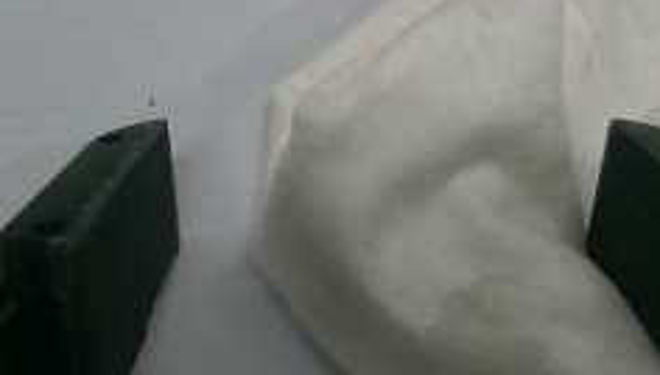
[request] Depth of point column 295, row 236 from the viewer? Give it in meters. Answer in JSON.
[reply] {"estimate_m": 0.093}
[request] Of point column 381, row 40 and point column 504, row 281, which has the smaller depth? Answer in JSON.
[reply] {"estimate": "point column 504, row 281"}
[request] Report the depth value at point column 597, row 239. Give it in meters. Answer in JSON.
[reply] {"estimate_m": 0.103}
[request] Give me the depth of point column 272, row 289. Give it in meters. Answer in JSON.
[reply] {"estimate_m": 0.105}
[request] Find the distance between point column 373, row 155 and the camera. Give it in meters. Answer in JSON.
[reply] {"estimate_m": 0.090}
